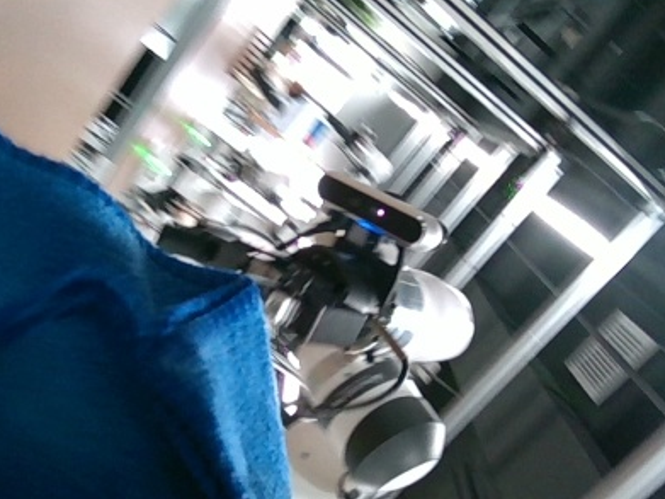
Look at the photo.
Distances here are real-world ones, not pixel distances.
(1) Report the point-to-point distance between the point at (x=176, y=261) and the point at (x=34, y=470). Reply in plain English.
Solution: roughly 70 mm
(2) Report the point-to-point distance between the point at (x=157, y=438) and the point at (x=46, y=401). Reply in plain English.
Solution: roughly 30 mm
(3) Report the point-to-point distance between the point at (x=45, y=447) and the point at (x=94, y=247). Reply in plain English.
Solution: roughly 58 mm
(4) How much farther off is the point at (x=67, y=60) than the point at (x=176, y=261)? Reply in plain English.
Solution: The point at (x=67, y=60) sits 877 mm further back.
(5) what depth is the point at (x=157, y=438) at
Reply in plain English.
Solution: The point at (x=157, y=438) sits about 170 mm away.
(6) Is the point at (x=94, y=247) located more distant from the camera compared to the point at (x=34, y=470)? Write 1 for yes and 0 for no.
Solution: 1
